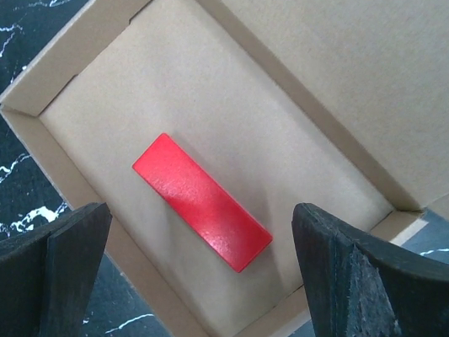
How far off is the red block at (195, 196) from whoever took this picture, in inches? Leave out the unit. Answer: 7
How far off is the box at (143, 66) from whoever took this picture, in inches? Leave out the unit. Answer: 8
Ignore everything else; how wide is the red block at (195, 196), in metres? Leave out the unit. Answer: 0.03
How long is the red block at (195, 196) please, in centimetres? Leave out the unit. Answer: 8
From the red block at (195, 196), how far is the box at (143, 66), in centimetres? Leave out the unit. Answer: 9
